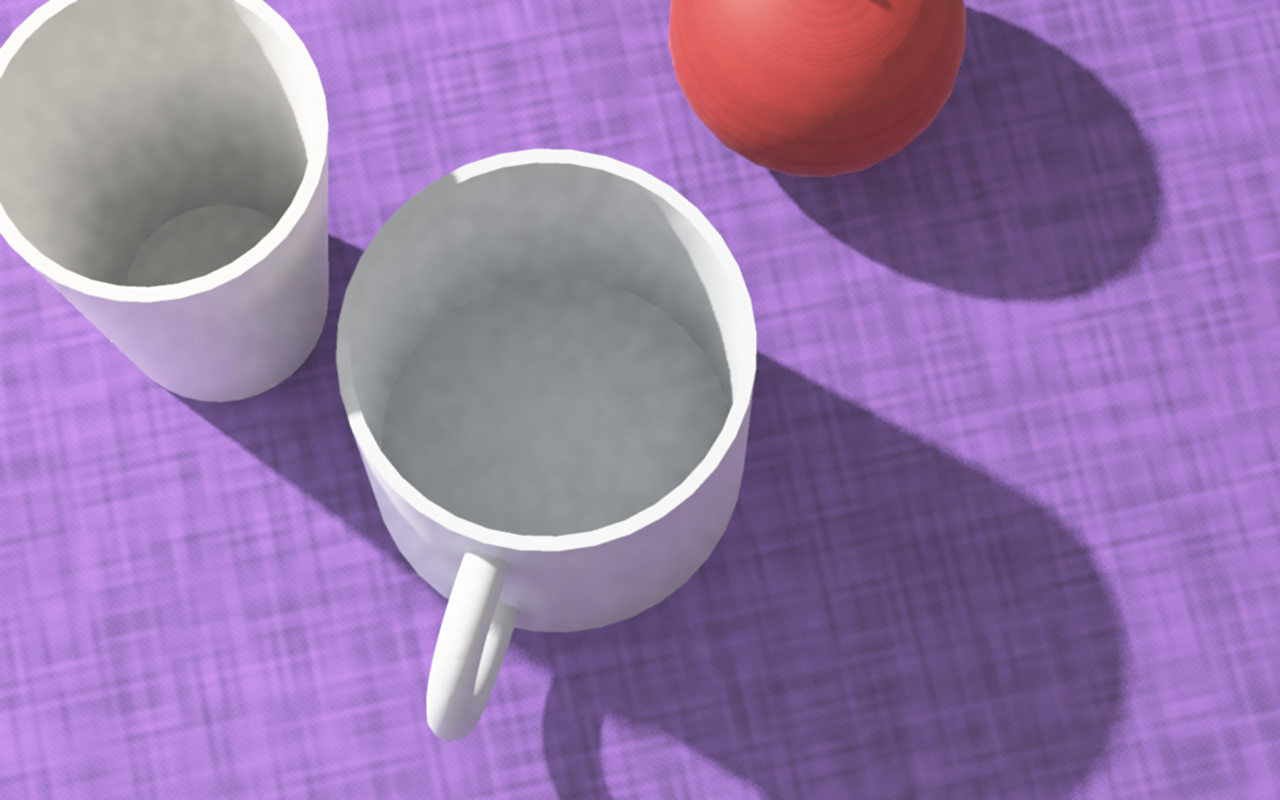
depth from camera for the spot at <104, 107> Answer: ~69.2 cm
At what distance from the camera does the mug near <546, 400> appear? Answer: ~74.0 cm
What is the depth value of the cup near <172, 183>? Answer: ~73.8 cm
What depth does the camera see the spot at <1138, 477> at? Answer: ~73.9 cm
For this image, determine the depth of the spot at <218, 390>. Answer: ~73.0 cm
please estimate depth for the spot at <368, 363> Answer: ~69.6 cm
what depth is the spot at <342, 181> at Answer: ~76.0 cm
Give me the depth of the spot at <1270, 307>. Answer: ~75.1 cm
